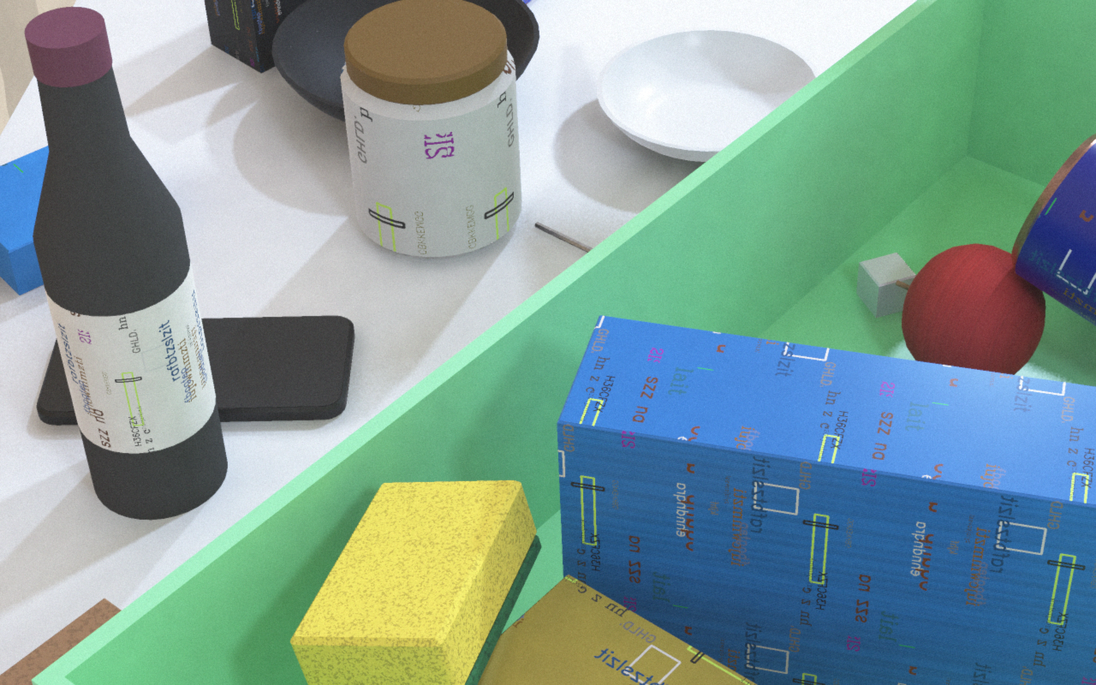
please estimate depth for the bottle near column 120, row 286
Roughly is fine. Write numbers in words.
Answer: Eighty-one centimetres.
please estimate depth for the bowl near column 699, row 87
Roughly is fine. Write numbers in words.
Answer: One hundred thirteen centimetres.
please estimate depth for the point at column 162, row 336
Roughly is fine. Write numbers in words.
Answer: Eighty-three centimetres.
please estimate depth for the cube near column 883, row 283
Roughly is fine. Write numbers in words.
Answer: Ninety-six centimetres.
